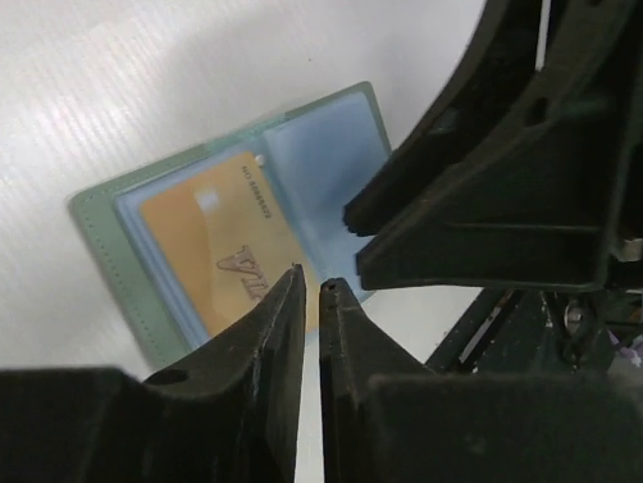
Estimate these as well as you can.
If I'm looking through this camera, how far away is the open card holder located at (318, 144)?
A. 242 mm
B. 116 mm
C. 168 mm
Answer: A
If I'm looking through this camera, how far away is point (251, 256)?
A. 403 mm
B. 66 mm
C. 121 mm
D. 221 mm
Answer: D
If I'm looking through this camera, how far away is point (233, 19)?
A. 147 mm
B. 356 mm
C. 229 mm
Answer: C
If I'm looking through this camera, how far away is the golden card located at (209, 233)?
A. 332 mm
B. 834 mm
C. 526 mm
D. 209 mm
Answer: D
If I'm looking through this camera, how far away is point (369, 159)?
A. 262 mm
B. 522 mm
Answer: A
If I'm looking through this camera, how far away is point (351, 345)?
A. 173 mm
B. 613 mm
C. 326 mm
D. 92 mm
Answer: D
